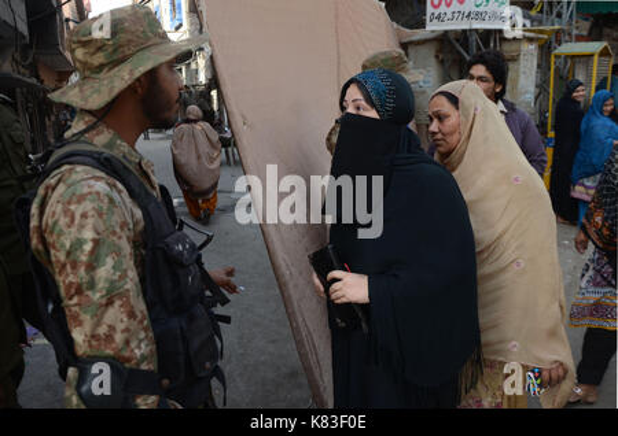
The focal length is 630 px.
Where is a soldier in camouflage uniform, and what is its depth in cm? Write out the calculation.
Location: (96, 200)
Opposite edges: (83, 406), (124, 8)
Apparent size = sqrt((124 - 83)^2 + (406 - 8)^2) = 400 px
Real size: about 79.3 cm
Distance = focal length * real size / apparent size = 630 * 79.3 / 400 = 124.9 cm
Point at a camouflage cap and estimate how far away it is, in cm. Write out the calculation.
Location: (117, 54)
Opposite edges: (50, 95), (206, 36)
Apparent size = sqrt((206 - 50)^2 + (95 - 36)^2) = 167 px
Real size: about 37.1 cm
Distance = focal length * real size / apparent size = 630 * 37.1 / 167 = 140.0 cm
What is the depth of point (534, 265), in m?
1.75
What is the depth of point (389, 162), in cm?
155.7
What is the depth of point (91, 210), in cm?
121.0
